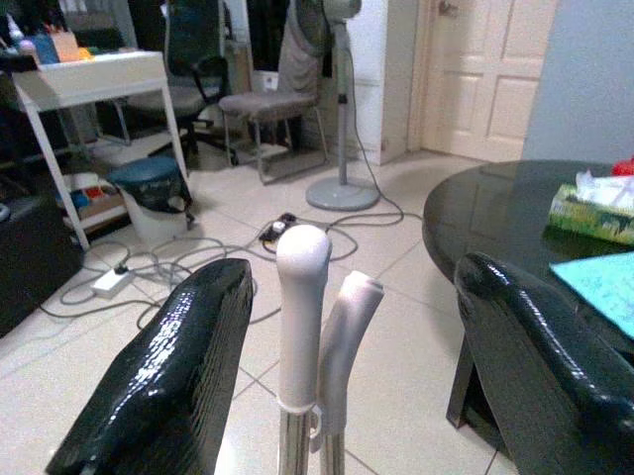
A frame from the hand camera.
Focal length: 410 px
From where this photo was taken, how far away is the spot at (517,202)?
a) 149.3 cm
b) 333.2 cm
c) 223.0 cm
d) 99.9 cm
d
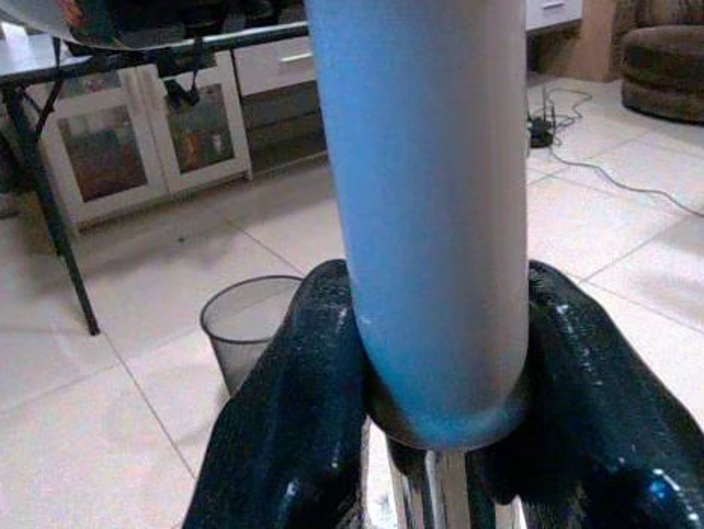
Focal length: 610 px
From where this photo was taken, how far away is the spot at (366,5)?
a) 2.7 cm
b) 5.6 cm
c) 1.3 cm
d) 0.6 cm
b
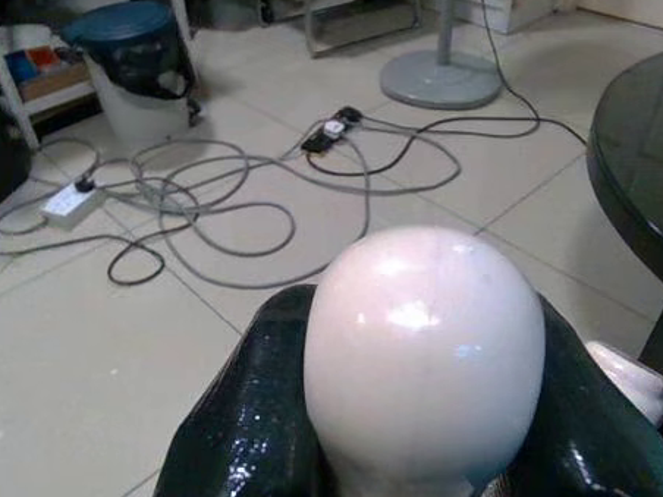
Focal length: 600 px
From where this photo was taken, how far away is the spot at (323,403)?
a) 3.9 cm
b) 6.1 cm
b
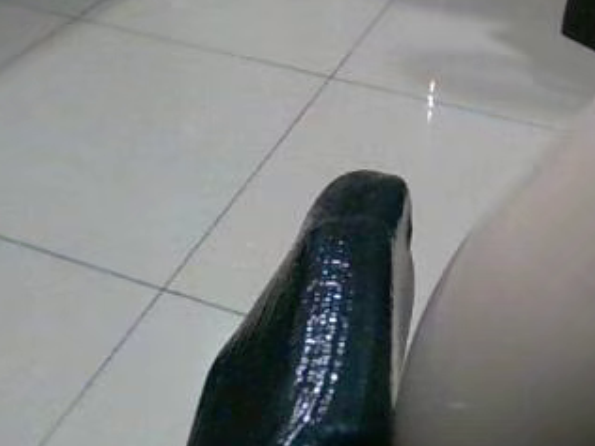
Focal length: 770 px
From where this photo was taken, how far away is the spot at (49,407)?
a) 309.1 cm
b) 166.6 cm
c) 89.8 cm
c
